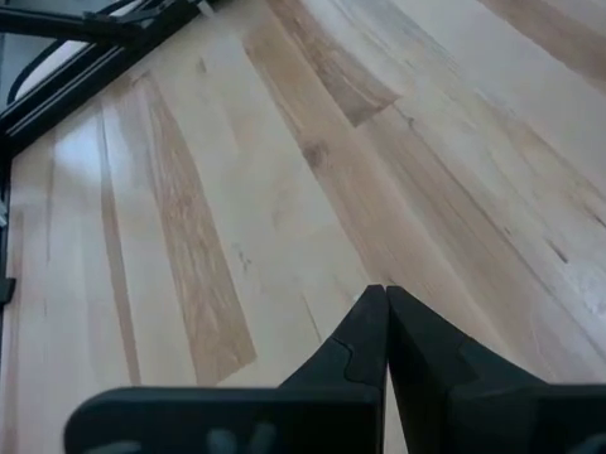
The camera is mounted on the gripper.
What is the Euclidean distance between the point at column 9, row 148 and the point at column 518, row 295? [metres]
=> 0.589 m
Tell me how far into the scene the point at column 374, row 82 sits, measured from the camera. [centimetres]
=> 31.3 cm
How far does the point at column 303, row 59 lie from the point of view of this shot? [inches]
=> 14.4 in
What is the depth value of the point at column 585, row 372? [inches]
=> 6.9 in
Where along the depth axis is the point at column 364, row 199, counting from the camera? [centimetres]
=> 27.3 cm
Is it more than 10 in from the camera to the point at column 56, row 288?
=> Yep
